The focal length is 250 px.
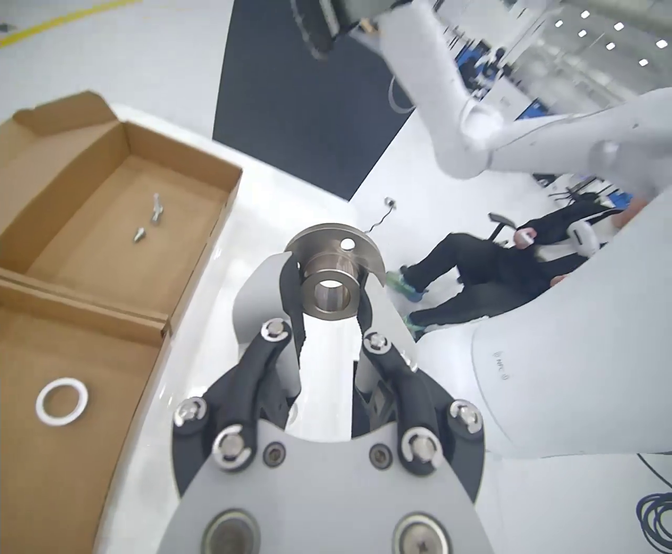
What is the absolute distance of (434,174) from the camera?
3069mm

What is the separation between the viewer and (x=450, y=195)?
9.764ft

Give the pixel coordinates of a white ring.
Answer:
(62, 400)

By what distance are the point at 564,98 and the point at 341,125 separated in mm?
7959

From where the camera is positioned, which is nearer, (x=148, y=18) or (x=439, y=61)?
(x=439, y=61)

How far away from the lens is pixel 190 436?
0.065 metres

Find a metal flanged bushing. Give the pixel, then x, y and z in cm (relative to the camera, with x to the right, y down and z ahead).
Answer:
(328, 273), at (0.1, -0.4, 11.4)

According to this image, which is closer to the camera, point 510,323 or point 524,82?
point 510,323

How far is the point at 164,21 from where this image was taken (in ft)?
6.897

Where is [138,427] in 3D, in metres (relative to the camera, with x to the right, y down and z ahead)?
(-0.213, 0.165, 0.268)

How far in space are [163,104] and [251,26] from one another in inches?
46.71

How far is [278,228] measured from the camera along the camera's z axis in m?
0.522

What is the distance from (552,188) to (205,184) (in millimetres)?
5782

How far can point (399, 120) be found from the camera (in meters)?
1.002

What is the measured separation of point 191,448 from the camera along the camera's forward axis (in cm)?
6.3

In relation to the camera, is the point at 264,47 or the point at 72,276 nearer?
the point at 72,276

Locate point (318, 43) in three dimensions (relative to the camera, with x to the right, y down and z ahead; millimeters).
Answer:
(-9, -227, 227)

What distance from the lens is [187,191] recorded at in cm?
46.3

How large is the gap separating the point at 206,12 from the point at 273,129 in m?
3.003
